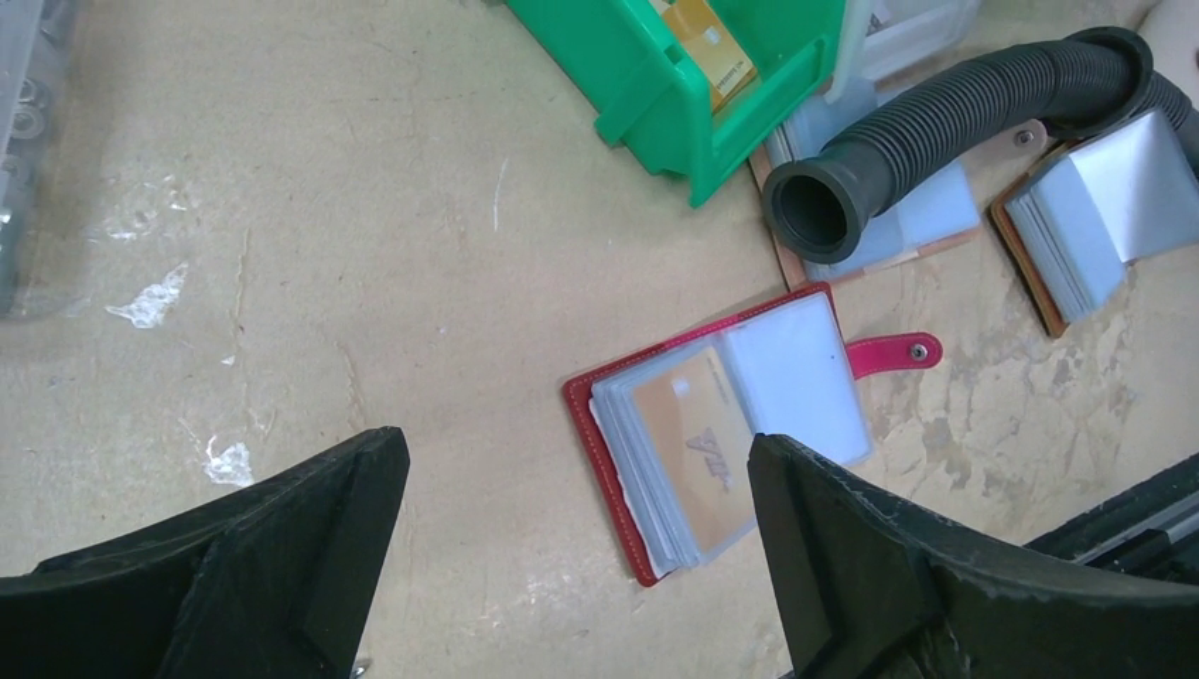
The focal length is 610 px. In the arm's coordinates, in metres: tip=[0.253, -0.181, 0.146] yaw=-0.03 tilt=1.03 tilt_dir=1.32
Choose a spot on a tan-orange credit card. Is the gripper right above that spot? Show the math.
Tan-orange credit card: pixel (702, 437)
Where the gripper would land: (486, 440)
Error right in the picture ≈ 0.100 m
Error up in the picture ≈ 0.002 m
Picture right, in the arm's axes = (cos(yaw), sin(yaw)) = (cos(-0.03), sin(-0.03)) = (1.000, -0.030)
Picture up, in the arm's axes = (-sin(yaw), cos(yaw)) = (0.030, 1.000)
Move = error right × picture right + error up × picture up = 0.100 × (1.000, -0.030) + 0.002 × (0.030, 1.000) = (0.100, -0.001) m
Target = tip + move = (0.253, -0.181) + (0.100, -0.001) = (0.353, -0.182) m
Distance to move = √(0.100² + (-0.001)²) = 0.100 m
Lined up (within 0.02 m)? 0.100 ≥ 0.02, so no
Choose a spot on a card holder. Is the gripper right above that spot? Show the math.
Card holder: pixel (901, 352)
Where the gripper would land: (486, 440)
Error right in the picture ≈ 0.224 m
Error up in the picture ≈ 0.050 m
Picture right, in the arm's axes = (cos(yaw), sin(yaw)) = (cos(-0.03), sin(-0.03)) = (1.000, -0.030)
Picture up, in the arm's axes = (-sin(yaw), cos(yaw)) = (0.030, 1.000)
Move = error right × picture right + error up × picture up = 0.224 × (1.000, -0.030) + 0.050 × (0.030, 1.000) = (0.226, 0.043) m
Target = tip + move = (0.253, -0.181) + (0.226, 0.043) = (0.479, -0.138) m
Distance to move = √(0.226² + 0.043²) = 0.230 m
Lined up (within 0.02 m)? 0.230 ≥ 0.02, so no
